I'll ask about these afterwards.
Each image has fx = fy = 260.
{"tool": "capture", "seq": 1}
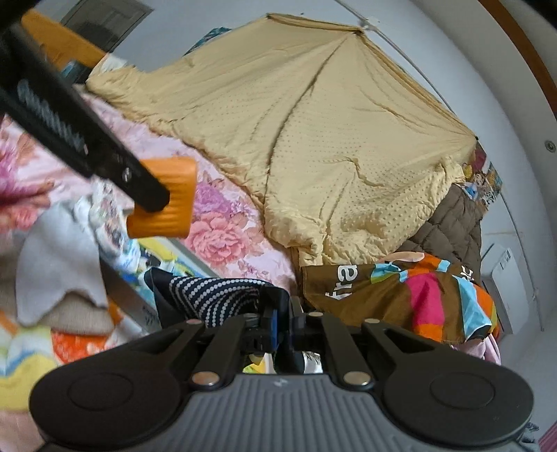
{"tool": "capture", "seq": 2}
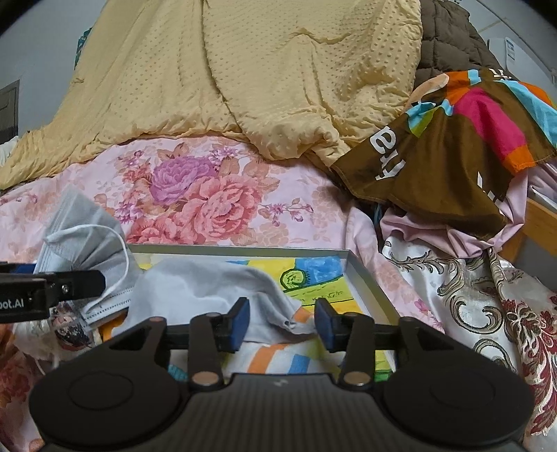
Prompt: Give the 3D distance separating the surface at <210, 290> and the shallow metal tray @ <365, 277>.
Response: ~219 mm

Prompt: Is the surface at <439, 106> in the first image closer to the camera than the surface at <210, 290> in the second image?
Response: no

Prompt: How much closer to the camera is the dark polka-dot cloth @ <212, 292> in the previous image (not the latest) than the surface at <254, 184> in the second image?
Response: 345 mm

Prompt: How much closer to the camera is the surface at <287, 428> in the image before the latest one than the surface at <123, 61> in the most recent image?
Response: 550 mm

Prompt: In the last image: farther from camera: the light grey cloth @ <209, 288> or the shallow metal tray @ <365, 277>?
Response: the shallow metal tray

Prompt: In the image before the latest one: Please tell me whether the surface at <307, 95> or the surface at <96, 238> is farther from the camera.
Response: the surface at <307, 95>

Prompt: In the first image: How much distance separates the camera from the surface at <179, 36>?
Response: ~992 mm

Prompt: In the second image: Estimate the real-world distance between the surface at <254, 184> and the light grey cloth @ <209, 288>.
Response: ~362 mm

